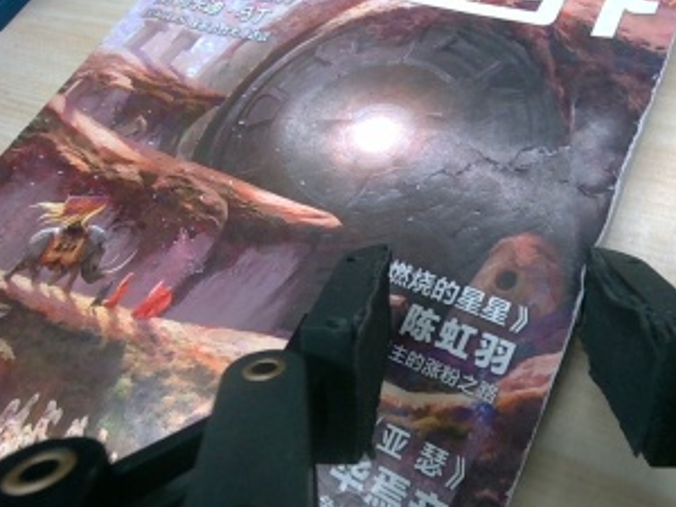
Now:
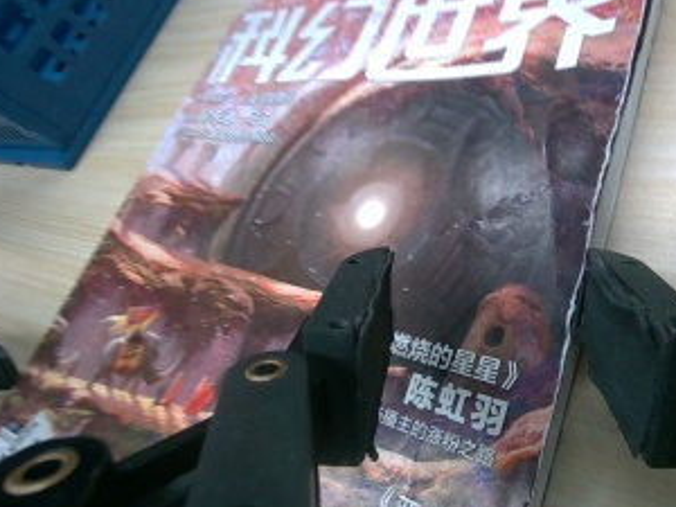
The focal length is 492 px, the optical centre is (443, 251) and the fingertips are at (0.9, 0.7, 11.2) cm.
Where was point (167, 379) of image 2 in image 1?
[113, 278]
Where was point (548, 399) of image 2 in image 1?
[557, 346]
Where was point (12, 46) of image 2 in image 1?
out of view
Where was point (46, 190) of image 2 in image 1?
out of view
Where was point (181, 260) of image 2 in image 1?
[140, 152]
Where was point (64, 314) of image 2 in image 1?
out of view
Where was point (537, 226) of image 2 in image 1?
[559, 181]
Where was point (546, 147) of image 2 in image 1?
[575, 108]
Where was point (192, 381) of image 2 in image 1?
[145, 284]
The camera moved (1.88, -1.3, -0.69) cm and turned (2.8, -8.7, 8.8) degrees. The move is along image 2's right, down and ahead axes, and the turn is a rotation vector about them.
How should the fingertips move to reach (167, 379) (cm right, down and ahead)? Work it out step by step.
Same point in image 1: (113, 278)
Lens distortion: small
With the camera's turn undone = (113, 278) rotated by (-2.8, 8.7, -8.8) degrees = (219, 340)
Shift in x = 219 - 167 = 52 px
Pixels from centre = 219 - 443 = -224 px
Depth = (focal length × move right - pixels from centre × move ahead) / shift = (492 × 1.88 - (-224) × (-0.69)) / 52 = (924.96 - 154.56) / 52 = 770.4 / 52 = 14.8 cm
Right of the camera = (x - centre x) × depth / focal length = (167 - 443) × 14.8 / 492 = -8.3 cm
Down from the camera = (y - centre y) × depth / focal length = (379 - 251) × 14.8 / 492 = 3.9 cm
Offset = (right, down, depth) - fingertips = (-8.3, 3.9, 14.8) - (0.9, 0.7, 11.2) = (-9.2, 3.2, 3.6) cm
Between the fingers? no
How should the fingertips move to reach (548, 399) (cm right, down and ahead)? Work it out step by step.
Same point in image 1: (557, 346)
Lens distortion: small
With the camera's turn undone = (557, 346) rotated by (-2.8, 8.7, -8.8) degrees = (657, 351)
Shift in x = 657 - 548 = 109 px
Pixels from centre = 657 - 443 = 214 px
Depth = (focal length × move right - pixels from centre × move ahead) / shift = (492 × 1.88 - 214 × (-0.69)) / 109 = (924.96 - (-147.66)) / 109 = 1072.62 / 109 = 9.8 cm
Right of the camera = (x - centre x) × depth / focal length = (548 - 443) × 9.8 / 492 = 2.1 cm
Down from the camera = (y - centre y) × depth / focal length = (399 - 251) × 9.8 / 492 = 2.9 cm
Offset = (right, down, depth) - fingertips = (2.1, 2.9, 9.8) - (0.9, 0.7, 11.2) = (1.2, 2.2, -1.4) cm
Between the fingers? maybe
